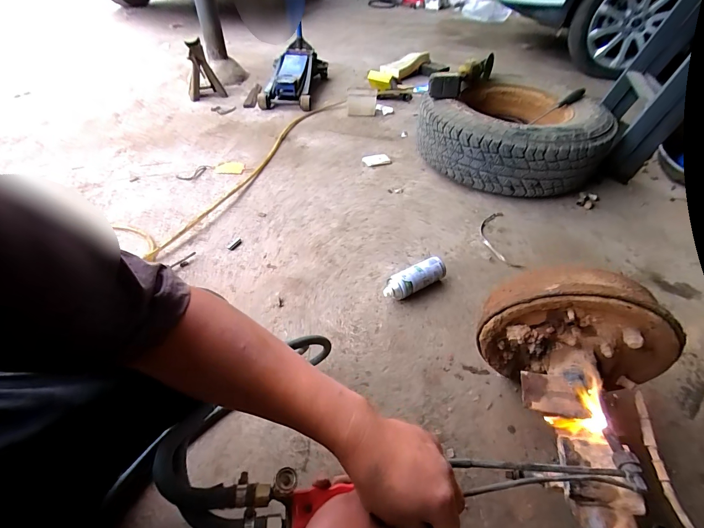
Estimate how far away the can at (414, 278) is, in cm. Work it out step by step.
Opposite edges: (383, 295), (445, 264)
Real span ≈ 18.7 cm
Span in the image = √((445 − 383)² + (295 − 264)²) = 69 px
Focal length ≈ 330 px
Depth = focal length × real span / span in the image = 330 × 18.7 / 69 = 89.4 cm
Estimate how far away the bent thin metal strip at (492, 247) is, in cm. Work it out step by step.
Opposite edges: (493, 212), (516, 268)
Real span ≈ 19.4 cm
Span in the image = √((516 − 493)² + (268 − 212)²) = 61 px
Depth = focal length × real span / span in the image = 330 × 19.4 / 61 = 105.0 cm
